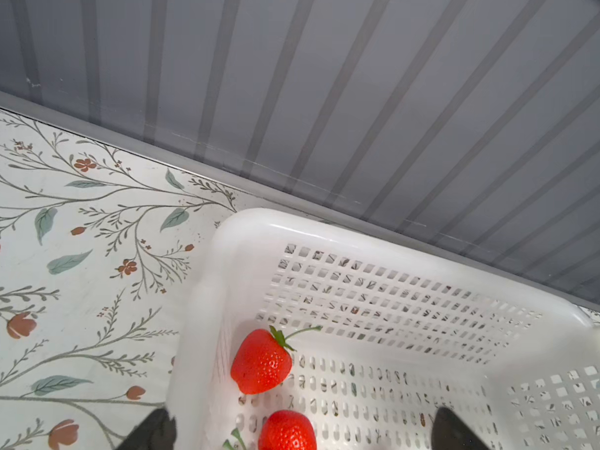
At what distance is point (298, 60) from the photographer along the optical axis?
31.2cm

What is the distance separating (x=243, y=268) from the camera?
0.22 m

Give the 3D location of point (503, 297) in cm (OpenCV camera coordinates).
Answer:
(16.3, 5.4, 26.5)

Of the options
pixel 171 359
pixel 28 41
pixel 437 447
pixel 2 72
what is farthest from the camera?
pixel 2 72

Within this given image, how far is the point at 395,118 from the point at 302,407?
0.894ft

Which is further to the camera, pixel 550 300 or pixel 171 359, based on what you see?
pixel 550 300

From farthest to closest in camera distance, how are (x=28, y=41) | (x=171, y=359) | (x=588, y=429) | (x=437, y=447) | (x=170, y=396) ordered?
(x=28, y=41) > (x=588, y=429) > (x=171, y=359) > (x=170, y=396) > (x=437, y=447)

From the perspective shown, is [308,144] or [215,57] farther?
[308,144]

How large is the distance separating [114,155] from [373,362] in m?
0.31

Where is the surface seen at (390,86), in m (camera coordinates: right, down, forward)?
(0.087, -0.125, 0.324)

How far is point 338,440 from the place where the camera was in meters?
0.25

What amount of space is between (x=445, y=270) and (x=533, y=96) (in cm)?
20.1

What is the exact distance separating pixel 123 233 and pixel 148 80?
0.486 ft

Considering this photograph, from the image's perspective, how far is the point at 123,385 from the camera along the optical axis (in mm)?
221

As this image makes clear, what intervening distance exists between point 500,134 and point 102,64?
1.332ft

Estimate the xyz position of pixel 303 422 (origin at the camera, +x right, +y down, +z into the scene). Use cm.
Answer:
(0.2, 12.1, 21.4)

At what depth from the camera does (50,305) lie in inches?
9.12

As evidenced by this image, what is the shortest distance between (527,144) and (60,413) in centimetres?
46.5

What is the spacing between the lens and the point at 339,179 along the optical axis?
1.342 ft

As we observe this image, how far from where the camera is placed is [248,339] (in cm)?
24.0

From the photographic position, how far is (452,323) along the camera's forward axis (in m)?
0.28

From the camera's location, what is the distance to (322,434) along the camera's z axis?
25.0 cm

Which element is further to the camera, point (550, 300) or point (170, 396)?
point (550, 300)
